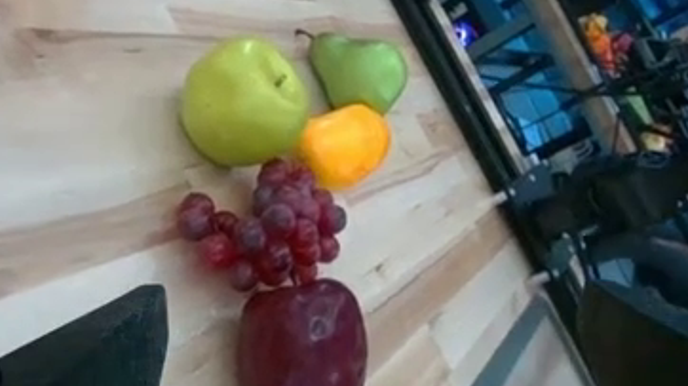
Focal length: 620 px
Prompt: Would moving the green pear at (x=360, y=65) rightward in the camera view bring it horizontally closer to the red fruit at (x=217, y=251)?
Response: no

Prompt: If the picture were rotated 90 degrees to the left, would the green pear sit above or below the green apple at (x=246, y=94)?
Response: above

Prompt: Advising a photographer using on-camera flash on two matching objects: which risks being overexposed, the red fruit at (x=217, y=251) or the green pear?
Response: the red fruit

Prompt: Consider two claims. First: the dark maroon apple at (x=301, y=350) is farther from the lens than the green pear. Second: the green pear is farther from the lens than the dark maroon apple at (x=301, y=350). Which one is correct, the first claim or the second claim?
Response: the second claim

